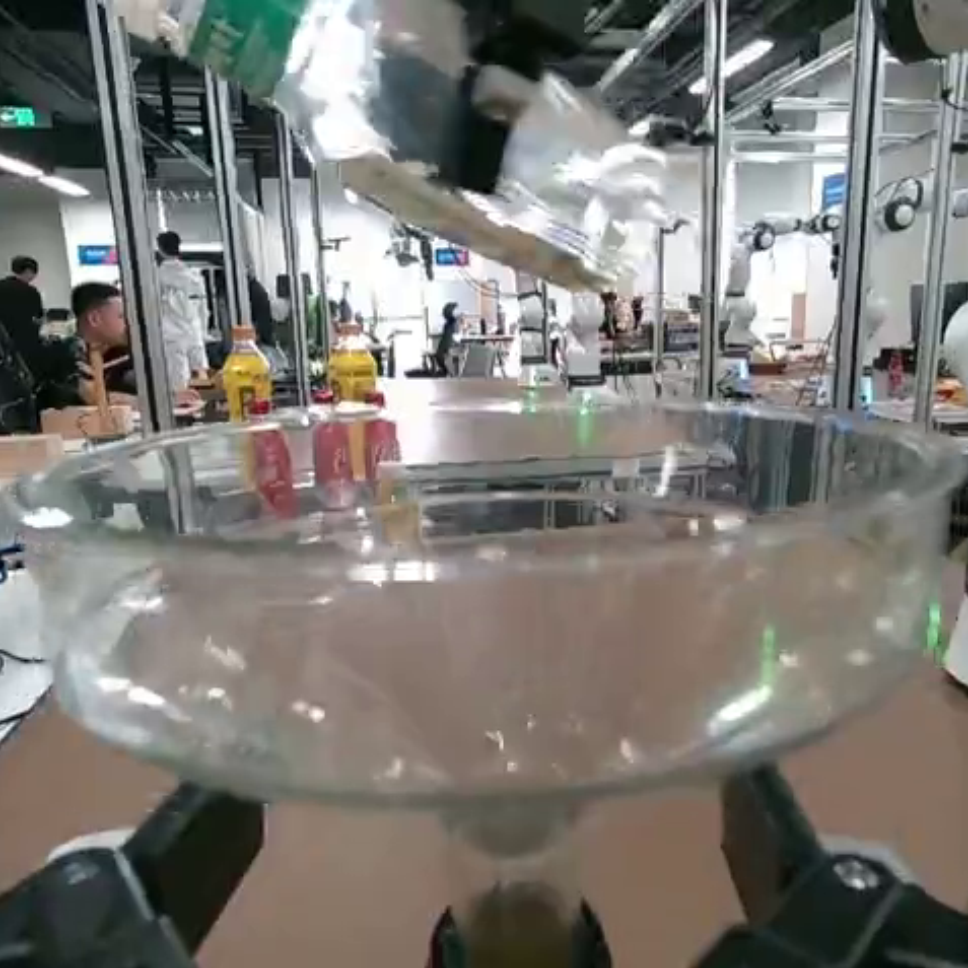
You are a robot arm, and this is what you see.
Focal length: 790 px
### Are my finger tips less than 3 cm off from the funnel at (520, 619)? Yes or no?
No

